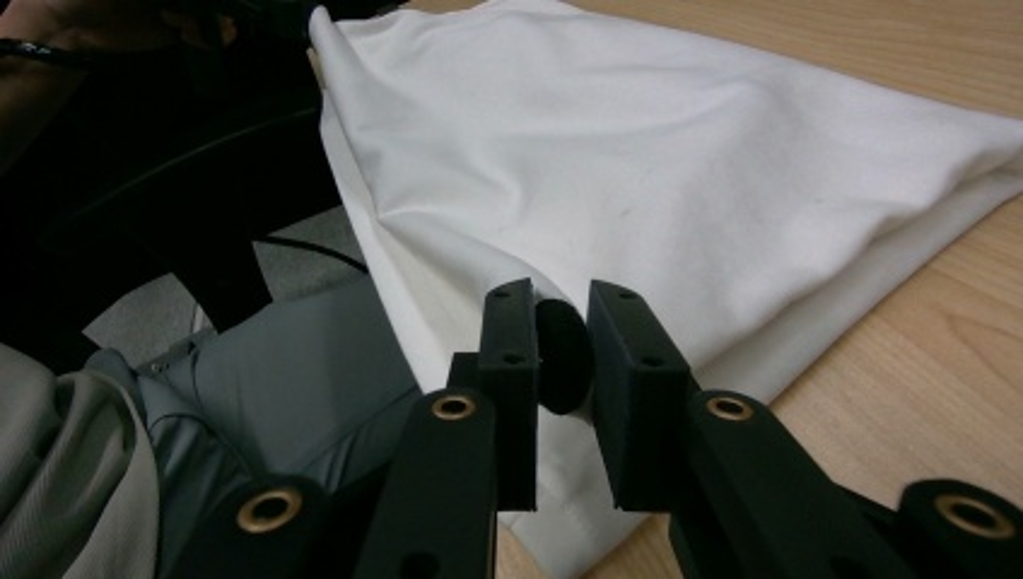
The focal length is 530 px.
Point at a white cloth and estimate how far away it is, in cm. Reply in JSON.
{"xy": [570, 148], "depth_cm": 20.4}
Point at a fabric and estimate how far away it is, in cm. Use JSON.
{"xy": [80, 495], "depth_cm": 26.5}
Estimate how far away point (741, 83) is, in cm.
19.3
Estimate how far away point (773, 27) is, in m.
0.267
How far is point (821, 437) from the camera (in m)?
0.117
